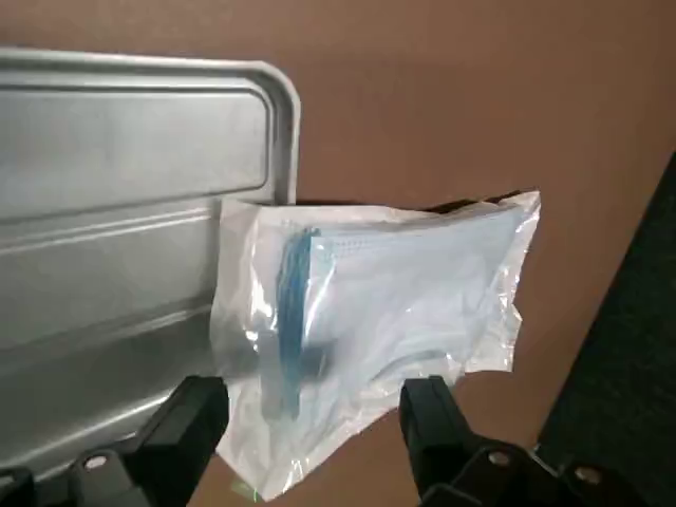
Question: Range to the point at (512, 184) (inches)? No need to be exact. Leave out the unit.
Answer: 12

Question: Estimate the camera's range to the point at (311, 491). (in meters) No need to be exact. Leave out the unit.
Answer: 0.30

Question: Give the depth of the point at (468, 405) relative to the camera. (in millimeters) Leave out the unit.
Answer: 433

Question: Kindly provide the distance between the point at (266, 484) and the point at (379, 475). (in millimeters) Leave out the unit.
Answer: 213

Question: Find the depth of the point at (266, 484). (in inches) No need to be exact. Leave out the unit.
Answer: 7

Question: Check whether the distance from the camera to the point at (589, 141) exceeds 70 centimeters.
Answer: no

